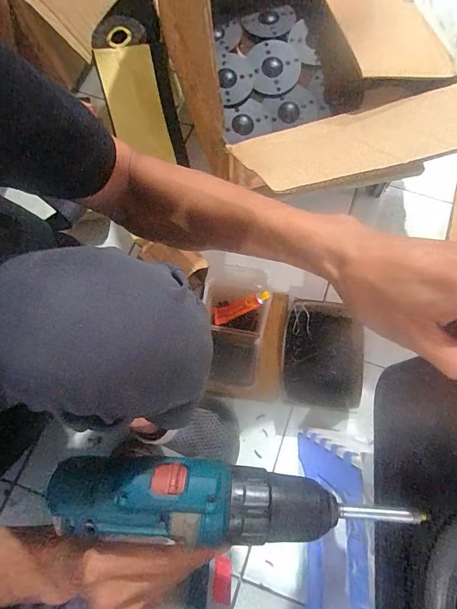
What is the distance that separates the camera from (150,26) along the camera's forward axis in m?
0.73

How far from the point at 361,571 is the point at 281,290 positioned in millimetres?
462

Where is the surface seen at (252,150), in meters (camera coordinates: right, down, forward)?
(0.038, -0.232, 0.523)

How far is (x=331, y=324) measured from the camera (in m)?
0.63

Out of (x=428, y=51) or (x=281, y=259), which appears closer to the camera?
(x=281, y=259)

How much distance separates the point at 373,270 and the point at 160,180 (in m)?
0.20

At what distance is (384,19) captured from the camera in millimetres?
626

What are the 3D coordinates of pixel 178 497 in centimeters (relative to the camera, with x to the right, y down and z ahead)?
(-3.0, 11.8, 21.5)

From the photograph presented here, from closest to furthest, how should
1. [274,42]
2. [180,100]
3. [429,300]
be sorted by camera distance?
1. [429,300]
2. [274,42]
3. [180,100]

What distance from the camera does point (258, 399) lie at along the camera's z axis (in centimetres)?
62.2

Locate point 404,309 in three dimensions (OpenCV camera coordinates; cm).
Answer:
(10.4, 0.3, 20.2)

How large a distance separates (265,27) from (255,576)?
0.90 meters

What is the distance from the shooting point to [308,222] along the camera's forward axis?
9.92 inches

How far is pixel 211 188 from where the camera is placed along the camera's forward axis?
0.975 ft

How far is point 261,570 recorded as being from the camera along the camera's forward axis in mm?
548

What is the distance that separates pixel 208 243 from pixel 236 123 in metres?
0.35

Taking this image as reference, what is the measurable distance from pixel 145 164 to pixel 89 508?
0.891 ft

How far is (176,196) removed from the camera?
30.8 cm

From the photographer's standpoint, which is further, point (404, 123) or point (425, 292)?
point (404, 123)

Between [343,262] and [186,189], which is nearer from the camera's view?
[343,262]

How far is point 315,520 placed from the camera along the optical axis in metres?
0.23

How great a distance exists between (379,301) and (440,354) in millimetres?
45

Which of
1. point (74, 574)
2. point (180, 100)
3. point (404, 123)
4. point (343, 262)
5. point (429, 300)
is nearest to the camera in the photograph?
point (429, 300)
